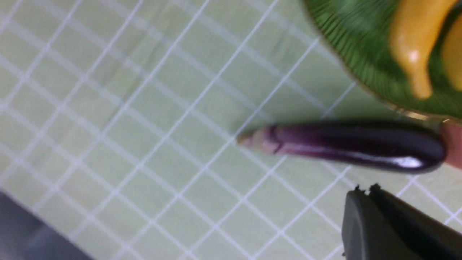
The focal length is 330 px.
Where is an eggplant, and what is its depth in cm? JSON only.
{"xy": [353, 146], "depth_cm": 26.0}
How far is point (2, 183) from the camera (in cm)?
33.8
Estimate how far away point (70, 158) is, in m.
0.327
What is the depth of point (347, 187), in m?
0.301
